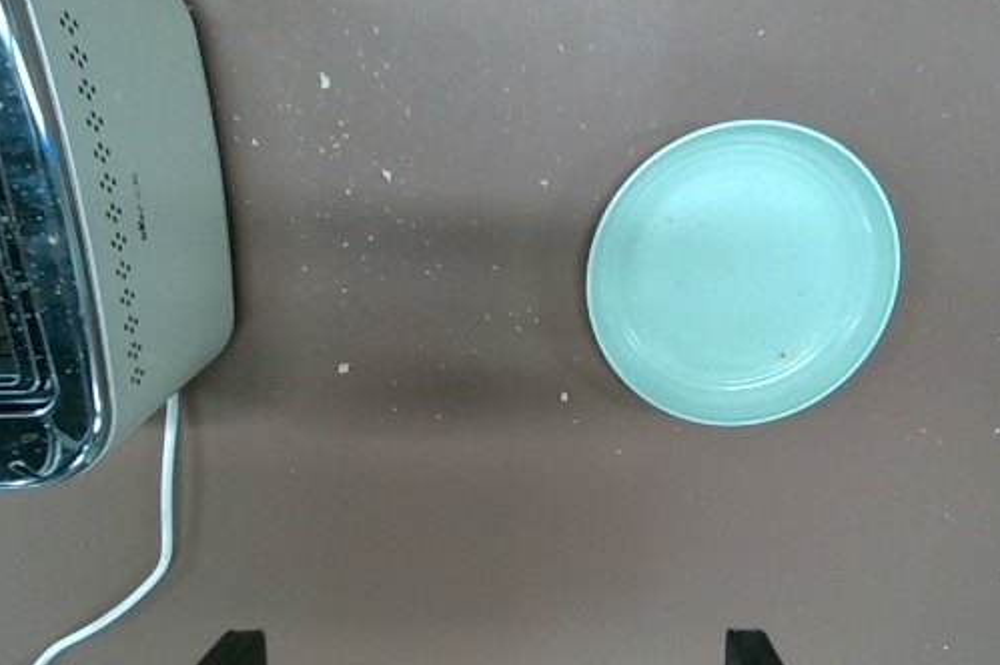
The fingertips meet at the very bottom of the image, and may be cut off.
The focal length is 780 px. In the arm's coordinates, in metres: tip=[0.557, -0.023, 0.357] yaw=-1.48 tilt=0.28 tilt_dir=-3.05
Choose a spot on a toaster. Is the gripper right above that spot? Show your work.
Toaster: at (121, 227)
Where the gripper would land: (529, 247)
Offset right in the picture ≈ -0.183 m
Offset up in the picture ≈ 0.048 m
Picture right, in the arm's axes = (cos(yaw), sin(yaw)) = (cos(-1.48), sin(-1.48)) = (0.091, -0.996)
Picture up, in the arm's axes = (-sin(yaw), cos(yaw)) = (0.996, 0.091)
Move = offset right × picture right + offset up × picture up = -0.183 × (0.091, -0.996) + 0.048 × (0.996, 0.091) = (0.031, 0.187) m
New position = tip + move = (0.557, -0.023) + (0.031, 0.187) = (0.588, 0.164) m
Length of the move = √(0.031² + 0.187²) = 0.190 m
Lined up (within 0.02 m)? 0.190 ≥ 0.02, so no
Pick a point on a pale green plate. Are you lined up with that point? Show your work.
Pale green plate: at (742, 299)
Where the gripper would land: (529, 247)
Offset right in the picture ≈ 0.140 m
Offset up in the picture ≈ -0.037 m
Picture right, in the arm's axes = (cos(yaw), sin(yaw)) = (cos(-1.48), sin(-1.48)) = (0.091, -0.996)
Picture up, in the arm's axes = (-sin(yaw), cos(yaw)) = (0.996, 0.091)
Move = offset right × picture right + offset up × picture up = 0.140 × (0.091, -0.996) + (-0.037) × (0.996, 0.091) = (-0.024, -0.143) m
New position = tip + move = (0.557, -0.023) + (-0.024, -0.143) = (0.533, -0.166) m
Length of the move = √((-0.024)² + (-0.143)²) = 0.145 m
Lined up (within 0.02 m)? 0.145 ≥ 0.02, so no
